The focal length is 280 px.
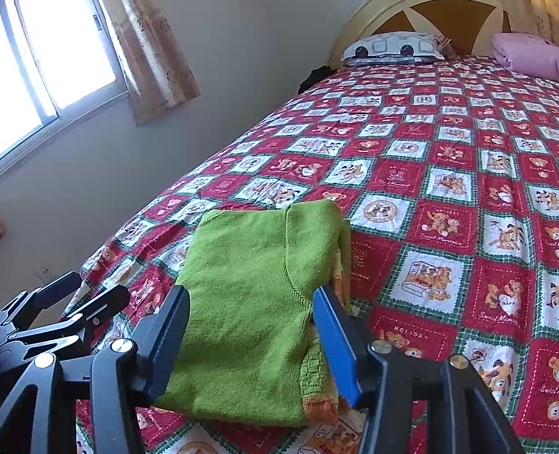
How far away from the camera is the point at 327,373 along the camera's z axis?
18.4 cm

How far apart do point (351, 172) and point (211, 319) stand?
0.356 metres

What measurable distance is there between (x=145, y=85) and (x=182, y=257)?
119.8cm

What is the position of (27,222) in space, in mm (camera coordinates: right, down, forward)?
(-1153, -9, 898)

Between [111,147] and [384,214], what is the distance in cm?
133.6

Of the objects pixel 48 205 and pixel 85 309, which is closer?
pixel 85 309

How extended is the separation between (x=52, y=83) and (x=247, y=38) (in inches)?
53.86

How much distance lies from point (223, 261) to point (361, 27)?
5.964ft

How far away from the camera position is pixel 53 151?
95.5 centimetres

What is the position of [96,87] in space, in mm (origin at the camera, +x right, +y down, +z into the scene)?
(-944, -739, 1101)

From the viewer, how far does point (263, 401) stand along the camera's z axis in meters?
0.189

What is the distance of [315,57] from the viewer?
1759mm

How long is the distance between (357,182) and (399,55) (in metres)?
1.162

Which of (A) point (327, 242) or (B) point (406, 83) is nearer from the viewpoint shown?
(A) point (327, 242)

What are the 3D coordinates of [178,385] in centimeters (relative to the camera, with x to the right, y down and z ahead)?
(-8.8, 14.7, 21.4)

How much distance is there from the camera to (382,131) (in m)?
0.572

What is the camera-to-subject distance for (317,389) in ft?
0.565

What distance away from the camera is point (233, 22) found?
1.561 meters

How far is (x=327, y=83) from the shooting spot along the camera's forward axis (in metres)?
1.187

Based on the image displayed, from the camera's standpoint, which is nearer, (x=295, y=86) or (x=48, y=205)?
(x=48, y=205)

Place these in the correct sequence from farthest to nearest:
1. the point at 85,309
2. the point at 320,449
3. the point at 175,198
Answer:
the point at 175,198 → the point at 320,449 → the point at 85,309

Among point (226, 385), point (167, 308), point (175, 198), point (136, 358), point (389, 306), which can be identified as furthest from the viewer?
point (175, 198)

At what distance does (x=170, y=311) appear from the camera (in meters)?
0.102
